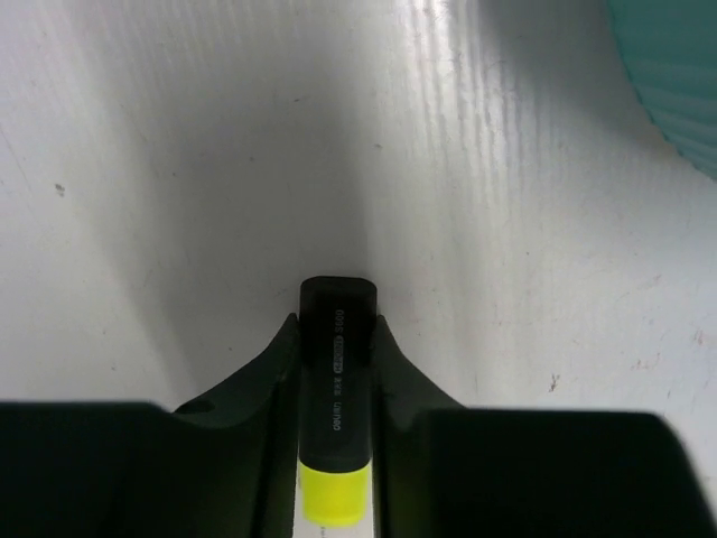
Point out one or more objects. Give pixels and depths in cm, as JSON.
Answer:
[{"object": "marker", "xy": [336, 392], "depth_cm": 14.2}]

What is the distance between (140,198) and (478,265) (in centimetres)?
10.6

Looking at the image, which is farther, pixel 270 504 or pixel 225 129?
pixel 225 129

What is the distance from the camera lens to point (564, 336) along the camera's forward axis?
153mm

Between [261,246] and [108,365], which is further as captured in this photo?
[108,365]

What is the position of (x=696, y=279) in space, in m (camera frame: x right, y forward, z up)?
(0.111, 0.143, -0.001)

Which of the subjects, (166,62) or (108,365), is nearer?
(166,62)

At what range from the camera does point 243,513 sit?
0.219ft

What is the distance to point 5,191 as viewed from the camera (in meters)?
0.13

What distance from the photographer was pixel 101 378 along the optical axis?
16.3 centimetres

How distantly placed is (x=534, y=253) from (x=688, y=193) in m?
0.05

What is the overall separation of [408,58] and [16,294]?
0.15 m

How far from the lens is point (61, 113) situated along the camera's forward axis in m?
0.12

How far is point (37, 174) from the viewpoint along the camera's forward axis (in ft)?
0.42

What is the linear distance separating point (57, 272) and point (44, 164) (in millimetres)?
36

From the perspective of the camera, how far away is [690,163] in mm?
124

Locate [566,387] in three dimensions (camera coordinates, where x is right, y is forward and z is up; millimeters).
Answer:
(78, 164, -42)

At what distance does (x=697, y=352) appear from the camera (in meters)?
0.16
